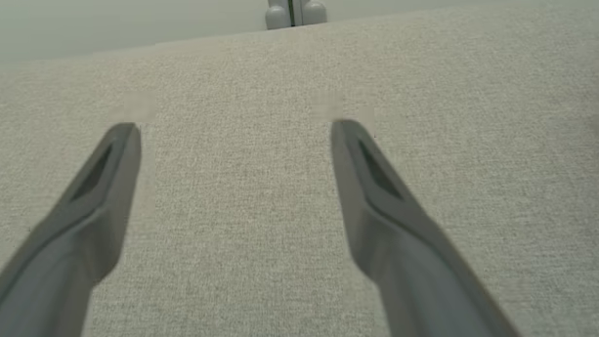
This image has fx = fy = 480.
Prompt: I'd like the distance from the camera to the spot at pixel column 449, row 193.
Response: 30.4 cm

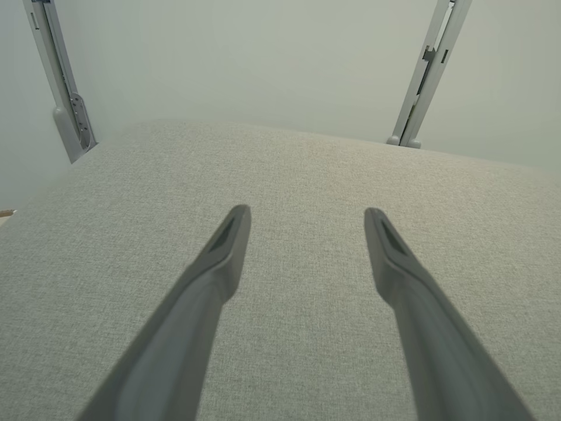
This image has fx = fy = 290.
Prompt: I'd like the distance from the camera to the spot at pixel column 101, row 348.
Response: 21.3 cm

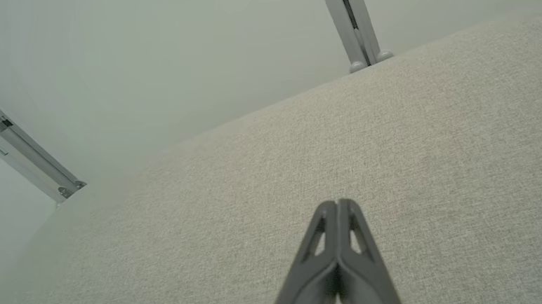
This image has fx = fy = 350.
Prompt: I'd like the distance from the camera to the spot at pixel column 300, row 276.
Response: 7.4 cm

